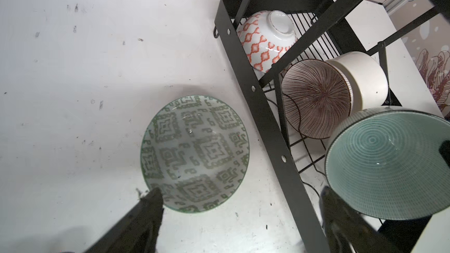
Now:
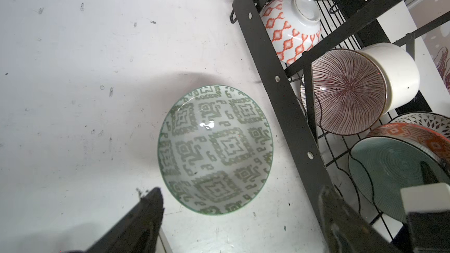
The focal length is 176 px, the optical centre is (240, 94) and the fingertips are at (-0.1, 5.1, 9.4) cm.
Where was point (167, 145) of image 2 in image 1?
[150, 151]
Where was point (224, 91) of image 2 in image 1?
[203, 100]
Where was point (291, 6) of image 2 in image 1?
[266, 22]
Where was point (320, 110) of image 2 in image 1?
[299, 116]
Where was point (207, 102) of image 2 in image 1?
[188, 111]
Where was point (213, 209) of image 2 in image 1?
[192, 207]
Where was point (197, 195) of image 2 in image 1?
[179, 196]
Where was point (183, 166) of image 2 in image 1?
[167, 171]
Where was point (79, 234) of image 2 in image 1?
[70, 237]
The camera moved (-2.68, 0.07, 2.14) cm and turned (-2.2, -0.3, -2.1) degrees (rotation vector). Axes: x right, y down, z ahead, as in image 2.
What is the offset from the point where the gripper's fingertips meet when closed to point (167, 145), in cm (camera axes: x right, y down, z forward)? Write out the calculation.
In image 1: (150, 151)
Lens distortion: small
Corrected for the turn = (150, 151) rotated by (2.2, 0.3, 2.1) degrees = (150, 140)
Shift in x = 150 - 167 = -17 px
Pixels from centre = 150 - 240 = -90 px
Depth = (focal length * move right - pixels from centre * move ahead) / shift = (176 * (-2.68) - (-90) * 2.14) / (-17) = (-471.68 - (-192.6)) / (-17) = -279.08 / (-17) = 16.4 cm
Right of the camera: about -6.8 cm
Down from the camera: about 4.5 cm
From the fingertips = (right, down, depth) - fingertips = (-6.8, 4.5, 16.4) - (-0.1, 5.1, 9.4) = (-6.7, -0.6, 7.0) cm
Would the fingertips close on that exact spot? no
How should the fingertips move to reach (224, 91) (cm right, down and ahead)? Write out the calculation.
In image 1: (203, 100)
Lens distortion: small
Corrected for the turn = (203, 100) rotated by (2.2, 0.3, 2.1) degrees = (204, 92)
Shift in x = 204 - 224 = -20 px
Pixels from centre = 204 - 240 = -36 px
Depth = (focal length * move right - pixels from centre * move ahead) / shift = (176 * (-2.68) - (-36) * 2.14) / (-20) = (-471.68 - (-77.04)) / (-20) = -394.64 / (-20) = 19.7 cm
Right of the camera = (x - centre x) * depth / focal length = (224 - 240) * 19.7 / 176 = -1.8 cm
Down from the camera = (y - centre y) * depth / focal length = (91 - 94) * 19.7 / 176 = -0.3 cm
From the fingertips = (right, down, depth) - fingertips = (-1.8, -0.3, 19.7) - (-0.1, 5.1, 9.4) = (-1.7, -5.4, 10.3) cm
Would the fingertips close on that exact spot? no
